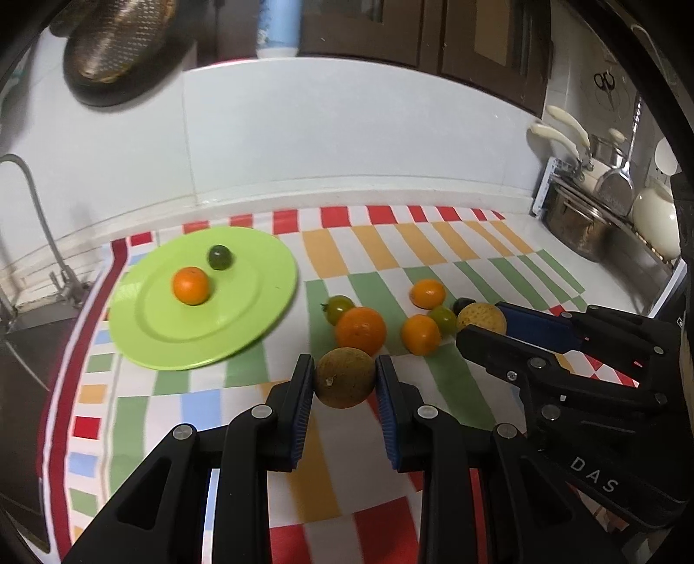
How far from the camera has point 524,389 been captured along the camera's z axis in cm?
8.1

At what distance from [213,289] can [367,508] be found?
0.816 feet

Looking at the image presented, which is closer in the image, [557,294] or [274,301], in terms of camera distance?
[274,301]

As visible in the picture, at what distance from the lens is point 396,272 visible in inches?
12.15

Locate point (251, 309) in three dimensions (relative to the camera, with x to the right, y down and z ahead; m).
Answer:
(-0.085, 0.014, 0.237)

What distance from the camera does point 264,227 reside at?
35.8 cm

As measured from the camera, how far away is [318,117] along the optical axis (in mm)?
308

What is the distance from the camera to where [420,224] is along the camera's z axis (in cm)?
40.4

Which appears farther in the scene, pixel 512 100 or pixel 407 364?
pixel 512 100

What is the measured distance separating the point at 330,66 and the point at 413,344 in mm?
355

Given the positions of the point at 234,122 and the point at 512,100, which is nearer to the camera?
the point at 234,122

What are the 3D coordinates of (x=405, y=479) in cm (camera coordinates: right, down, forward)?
(4.1, 12.3, 14.4)

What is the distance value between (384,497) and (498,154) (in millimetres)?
579

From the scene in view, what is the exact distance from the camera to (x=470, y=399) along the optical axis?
7.45 inches

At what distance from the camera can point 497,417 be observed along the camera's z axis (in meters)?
0.17

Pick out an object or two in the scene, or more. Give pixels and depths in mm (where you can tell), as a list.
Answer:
- white tiled wall [347,143]: 347 mm
- green plate [243,321]: 223 mm
- tan round fruit [345,376]: 109 mm
- dark green fruit [219,257]: 274 mm
- rack [607,214]

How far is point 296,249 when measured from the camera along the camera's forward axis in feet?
1.09

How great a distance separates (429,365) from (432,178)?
1.152 ft
